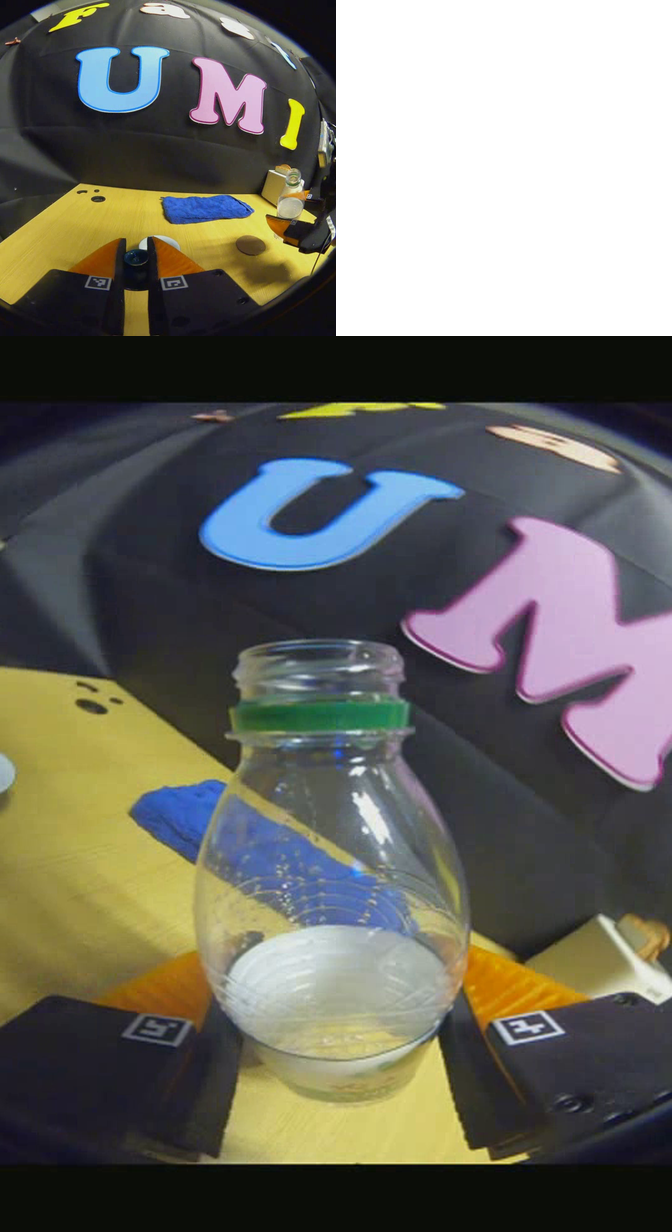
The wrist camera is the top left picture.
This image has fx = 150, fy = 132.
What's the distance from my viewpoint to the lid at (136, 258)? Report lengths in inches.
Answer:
3.7 in.
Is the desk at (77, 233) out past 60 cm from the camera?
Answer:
No.
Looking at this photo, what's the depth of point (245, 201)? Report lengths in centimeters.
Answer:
61.6 cm.
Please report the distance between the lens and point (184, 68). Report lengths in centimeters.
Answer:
41.8 cm.
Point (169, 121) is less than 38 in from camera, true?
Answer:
Yes.
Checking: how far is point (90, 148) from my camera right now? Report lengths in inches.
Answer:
20.0 in.
